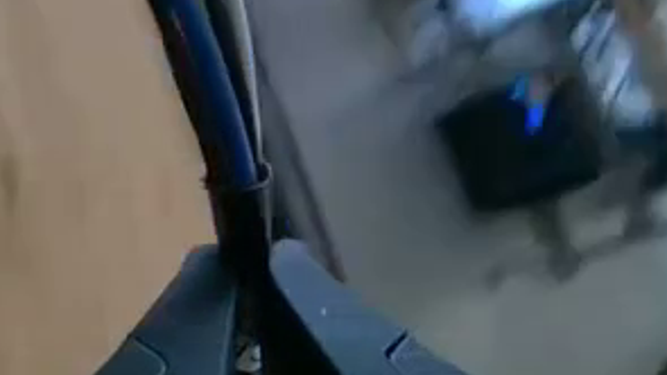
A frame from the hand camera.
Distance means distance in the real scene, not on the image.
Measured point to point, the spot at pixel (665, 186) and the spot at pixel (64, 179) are 3.1 m apart.
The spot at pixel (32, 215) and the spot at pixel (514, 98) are 2.9 m apart.
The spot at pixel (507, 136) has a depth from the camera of 3.1 m.
